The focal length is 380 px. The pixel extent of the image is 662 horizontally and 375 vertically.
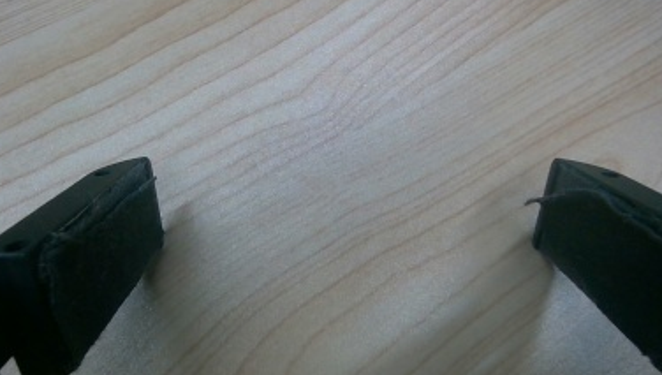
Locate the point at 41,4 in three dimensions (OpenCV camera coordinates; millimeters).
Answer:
(-97, -61, 122)

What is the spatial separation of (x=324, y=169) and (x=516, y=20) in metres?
0.08

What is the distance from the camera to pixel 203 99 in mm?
111

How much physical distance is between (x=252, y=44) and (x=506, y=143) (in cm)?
8.2

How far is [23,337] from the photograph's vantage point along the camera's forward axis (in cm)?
5.4

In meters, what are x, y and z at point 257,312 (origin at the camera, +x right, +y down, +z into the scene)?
(-0.017, 0.030, 0.091)

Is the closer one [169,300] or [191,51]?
[169,300]

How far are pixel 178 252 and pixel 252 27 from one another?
0.243ft

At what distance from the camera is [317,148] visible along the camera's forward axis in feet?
0.35

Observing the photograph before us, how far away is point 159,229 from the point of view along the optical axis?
0.304ft

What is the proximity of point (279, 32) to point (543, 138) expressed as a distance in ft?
0.28

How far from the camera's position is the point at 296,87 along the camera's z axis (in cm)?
11.3

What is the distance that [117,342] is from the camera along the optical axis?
8.7 centimetres

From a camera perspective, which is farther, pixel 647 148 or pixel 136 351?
pixel 647 148

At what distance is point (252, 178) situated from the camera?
10.3cm

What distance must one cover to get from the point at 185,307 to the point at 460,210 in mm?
73

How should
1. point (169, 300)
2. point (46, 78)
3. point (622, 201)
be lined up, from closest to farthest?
1. point (622, 201)
2. point (169, 300)
3. point (46, 78)

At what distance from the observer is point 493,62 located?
0.12 m

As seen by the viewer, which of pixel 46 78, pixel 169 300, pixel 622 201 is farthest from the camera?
pixel 46 78

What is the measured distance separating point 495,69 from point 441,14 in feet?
0.09

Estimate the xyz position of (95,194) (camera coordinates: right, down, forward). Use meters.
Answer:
(-0.041, 0.001, 0.065)

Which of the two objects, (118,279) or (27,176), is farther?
(27,176)

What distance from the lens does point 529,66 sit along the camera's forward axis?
0.389 feet
